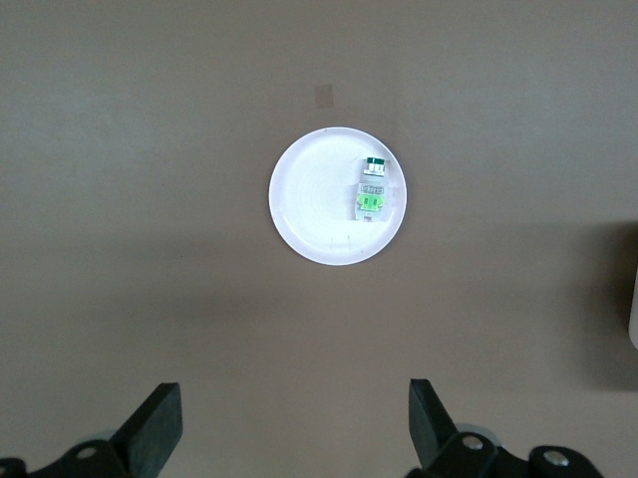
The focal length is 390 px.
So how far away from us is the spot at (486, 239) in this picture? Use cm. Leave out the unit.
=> 53.9
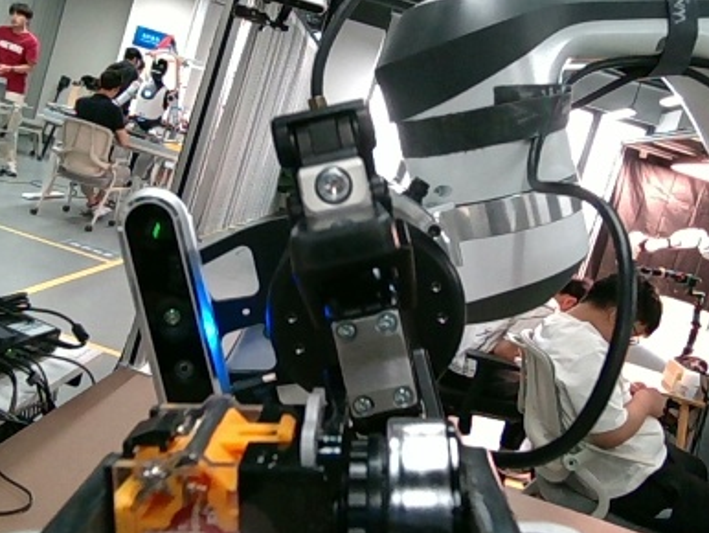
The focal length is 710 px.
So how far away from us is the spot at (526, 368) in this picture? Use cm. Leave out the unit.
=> 201.3
